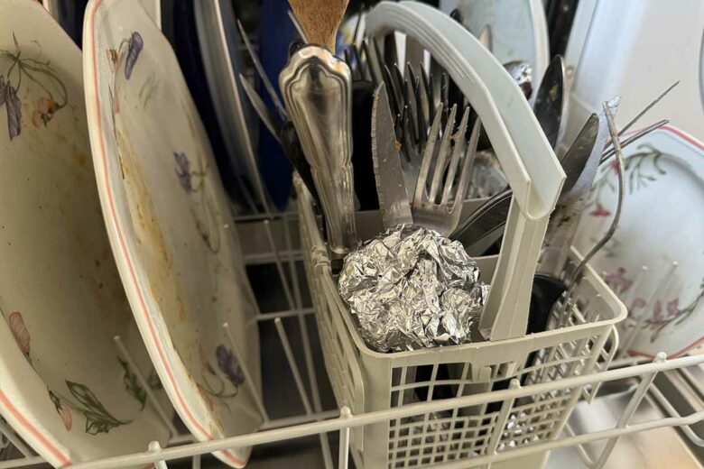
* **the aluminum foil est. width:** 0.063 meters.
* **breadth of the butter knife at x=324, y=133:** 0.025 meters.
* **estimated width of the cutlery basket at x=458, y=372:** 0.157 meters.
